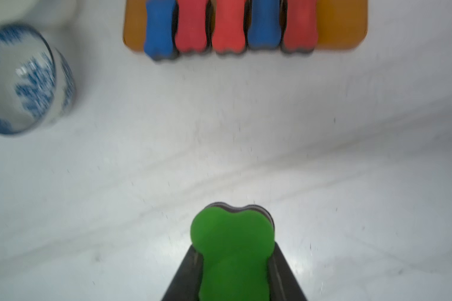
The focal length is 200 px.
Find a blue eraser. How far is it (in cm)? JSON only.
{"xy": [264, 32], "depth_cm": 21.7}
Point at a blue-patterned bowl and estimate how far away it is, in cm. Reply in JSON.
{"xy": [20, 84], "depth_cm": 26.7}
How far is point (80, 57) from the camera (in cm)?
28.5
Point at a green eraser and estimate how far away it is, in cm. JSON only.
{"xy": [232, 237], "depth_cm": 7.9}
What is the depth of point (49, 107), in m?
0.223
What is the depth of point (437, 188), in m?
0.208
